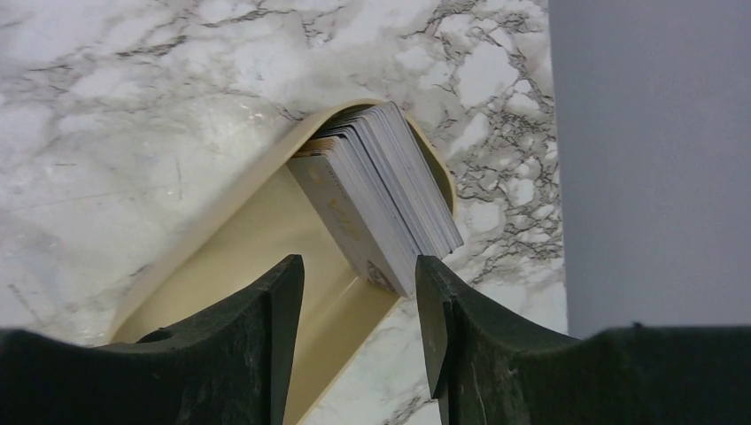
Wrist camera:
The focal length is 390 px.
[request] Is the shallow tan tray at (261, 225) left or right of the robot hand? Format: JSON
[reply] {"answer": "left"}
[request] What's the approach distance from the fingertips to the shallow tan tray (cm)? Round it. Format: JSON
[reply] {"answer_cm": 5}
